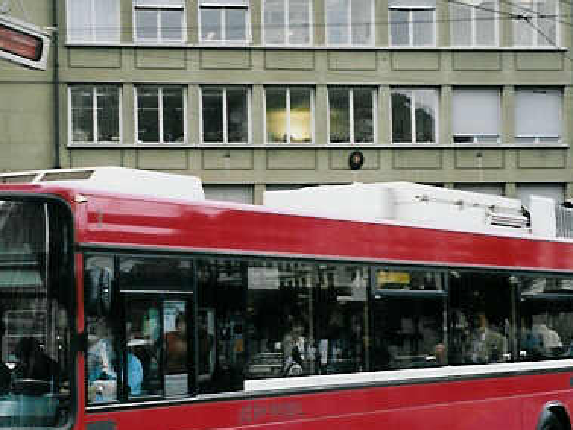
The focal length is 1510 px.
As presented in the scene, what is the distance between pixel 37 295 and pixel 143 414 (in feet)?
3.94

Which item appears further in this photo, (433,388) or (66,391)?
(433,388)

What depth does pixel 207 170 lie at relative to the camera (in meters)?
34.9

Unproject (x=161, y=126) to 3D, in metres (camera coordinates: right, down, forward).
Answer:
(-2.87, -2.03, 34.81)

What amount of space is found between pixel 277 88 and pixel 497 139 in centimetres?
721

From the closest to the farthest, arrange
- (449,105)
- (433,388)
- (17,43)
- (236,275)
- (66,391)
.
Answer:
(66,391) → (236,275) → (433,388) → (17,43) → (449,105)

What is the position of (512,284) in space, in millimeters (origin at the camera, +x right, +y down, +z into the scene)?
(2260, 698, 15033)

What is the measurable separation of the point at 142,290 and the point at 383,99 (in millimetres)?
23067

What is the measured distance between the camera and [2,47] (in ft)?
53.8

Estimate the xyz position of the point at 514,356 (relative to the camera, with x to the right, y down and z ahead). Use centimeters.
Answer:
(228, 141, 1503)

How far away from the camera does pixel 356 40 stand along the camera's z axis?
3192 cm

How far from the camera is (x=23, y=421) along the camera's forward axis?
9.16 metres

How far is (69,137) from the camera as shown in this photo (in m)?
33.8

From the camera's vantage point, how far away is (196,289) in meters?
10.6

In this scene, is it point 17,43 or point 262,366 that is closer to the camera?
point 262,366

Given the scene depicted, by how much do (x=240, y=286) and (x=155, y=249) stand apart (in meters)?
1.04

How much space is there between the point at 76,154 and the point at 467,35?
34.2 ft

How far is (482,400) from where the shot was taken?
14.3m

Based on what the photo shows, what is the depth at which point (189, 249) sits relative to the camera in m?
10.5

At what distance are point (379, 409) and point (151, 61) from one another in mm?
21989

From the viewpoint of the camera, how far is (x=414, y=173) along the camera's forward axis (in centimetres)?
2710

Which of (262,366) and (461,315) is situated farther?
(461,315)

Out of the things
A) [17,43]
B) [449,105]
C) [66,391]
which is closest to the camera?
[66,391]
